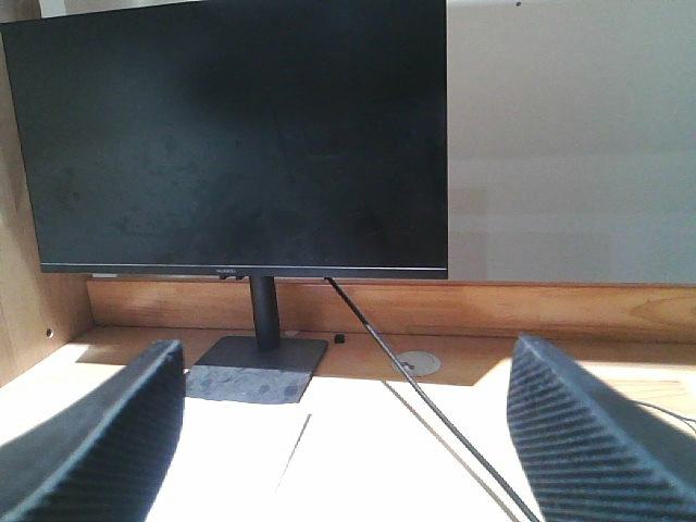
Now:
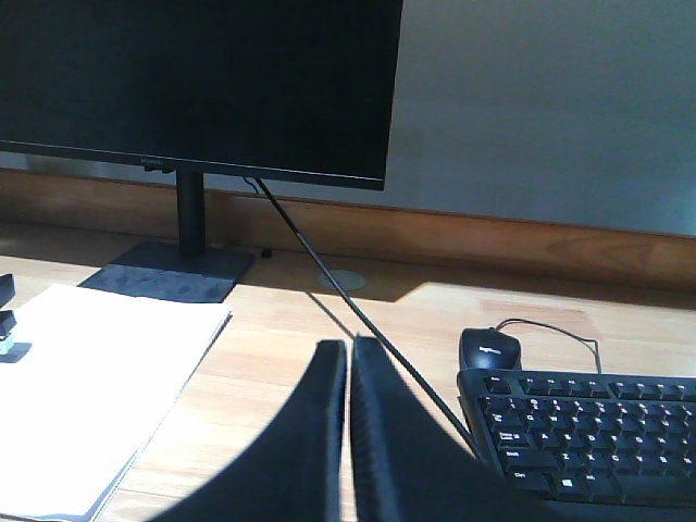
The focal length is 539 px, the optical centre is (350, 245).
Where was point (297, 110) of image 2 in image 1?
[355, 211]
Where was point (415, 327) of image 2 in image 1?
[498, 415]
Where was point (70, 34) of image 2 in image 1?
[146, 165]
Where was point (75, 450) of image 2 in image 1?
out of view
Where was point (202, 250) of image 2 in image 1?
[278, 342]
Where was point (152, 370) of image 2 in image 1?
[240, 485]
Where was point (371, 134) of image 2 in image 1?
[430, 226]
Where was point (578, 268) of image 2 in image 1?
[668, 329]
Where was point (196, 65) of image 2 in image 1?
[259, 181]
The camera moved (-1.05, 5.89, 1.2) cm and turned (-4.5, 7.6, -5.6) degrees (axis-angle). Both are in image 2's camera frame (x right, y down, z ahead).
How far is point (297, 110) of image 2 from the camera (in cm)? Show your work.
Same point in image 1: (355, 211)
Lens distortion: small
Without the rotation = (355, 211) rotated by (4.5, -7.6, 5.6) degrees = (288, 165)
Parallax in y = 165 − 110 = 55 px
Pixels from centre = 165 − 245 = -80 px
Depth = (focal length × move down − pixels from centre × move ahead) / parallax = (539 × 5.89 − (-80) × 1.2) / 55 = (3174.71 − (-96)) / 55 = 3270.71 / 55 = 59.5 cm
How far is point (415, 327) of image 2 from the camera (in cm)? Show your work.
Same point in image 1: (498, 415)
Lens distortion: small
Without the rotation = (498, 415) rotated by (4.5, -7.6, 5.6) degrees = (407, 375)
Parallax in y = 375 − 327 = 48 px
Pixels from centre = 375 − 245 = 130 px
Depth = (focal length × move down − pixels from centre × move ahead) / parallax = (539 × 5.89 − 130 × 1.2) / 48 = (3174.71 − 156) / 48 = 3018.71 / 48 = 62.9 cm
